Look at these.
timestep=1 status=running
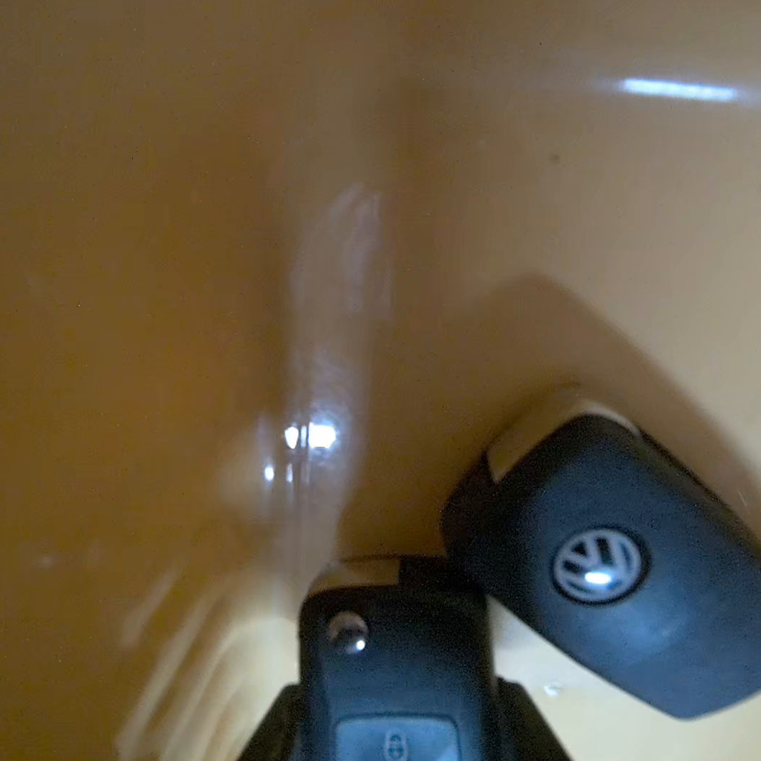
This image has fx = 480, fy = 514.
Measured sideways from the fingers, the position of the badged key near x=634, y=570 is 4 cm to the right.
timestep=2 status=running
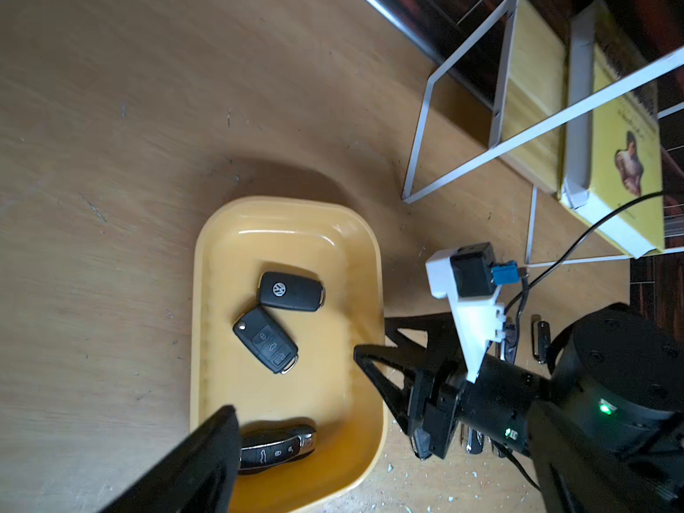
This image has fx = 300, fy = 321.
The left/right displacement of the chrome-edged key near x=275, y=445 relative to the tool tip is 10 cm to the left.
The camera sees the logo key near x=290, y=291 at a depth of 31 cm.
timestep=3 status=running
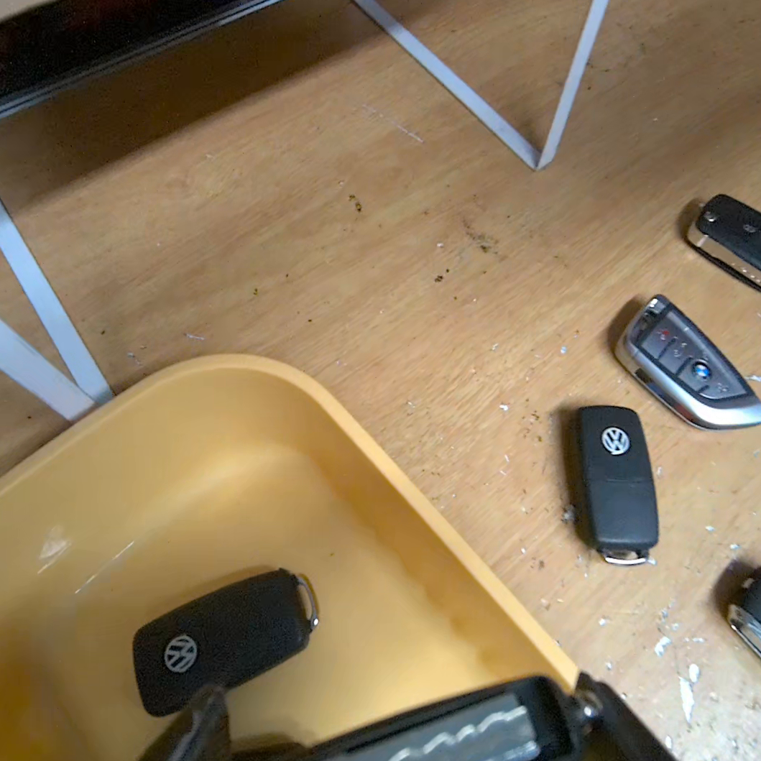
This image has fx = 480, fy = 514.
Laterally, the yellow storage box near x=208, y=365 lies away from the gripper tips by 7 cm to the left.
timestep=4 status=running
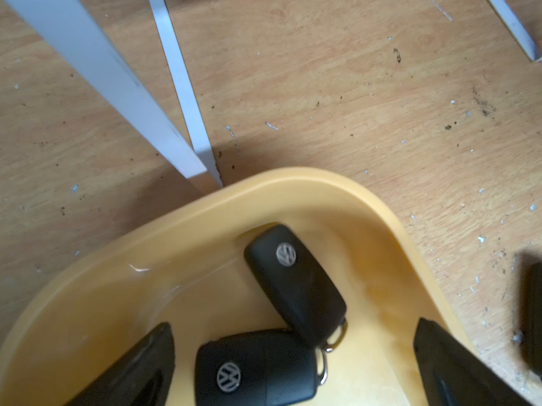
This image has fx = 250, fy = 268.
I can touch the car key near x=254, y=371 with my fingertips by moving 2 cm to the left, 4 cm down and 1 cm forward.
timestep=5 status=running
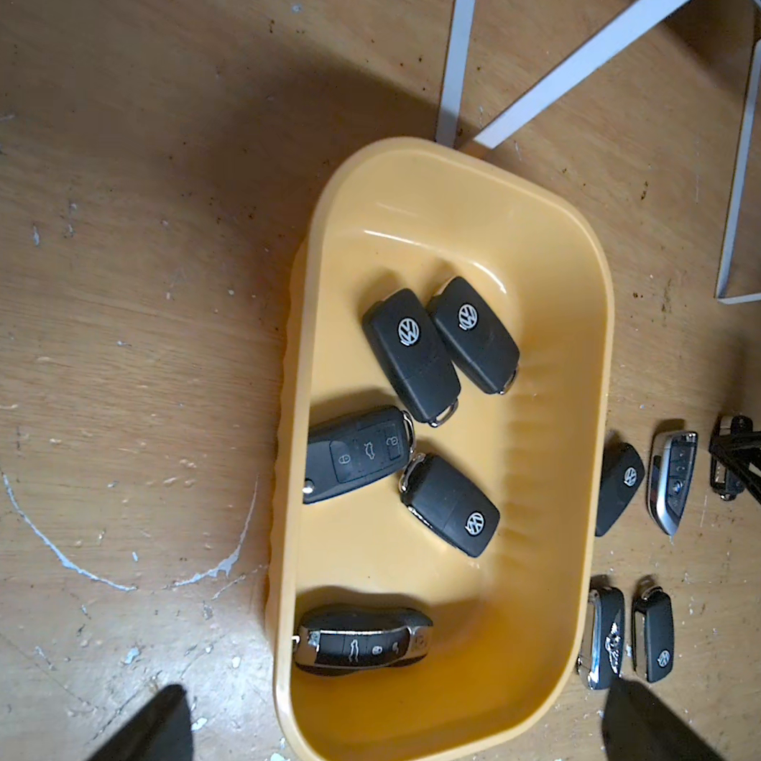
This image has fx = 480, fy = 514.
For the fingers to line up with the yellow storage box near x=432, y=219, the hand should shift 2 cm to the right.
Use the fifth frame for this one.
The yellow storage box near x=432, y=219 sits 25 cm from the camera.
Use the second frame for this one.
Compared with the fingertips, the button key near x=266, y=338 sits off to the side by 11 cm to the left.
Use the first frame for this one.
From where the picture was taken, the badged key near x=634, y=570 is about 8 cm away.
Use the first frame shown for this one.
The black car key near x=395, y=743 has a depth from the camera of 8 cm.
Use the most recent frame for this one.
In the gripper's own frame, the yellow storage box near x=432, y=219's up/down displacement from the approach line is 7 cm up.
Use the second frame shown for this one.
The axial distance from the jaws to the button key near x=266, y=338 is 16 cm.
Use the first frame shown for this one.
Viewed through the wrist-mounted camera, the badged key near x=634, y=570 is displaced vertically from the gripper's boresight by 3 cm up.
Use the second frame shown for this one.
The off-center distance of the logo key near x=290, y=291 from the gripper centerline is 9 cm to the left.
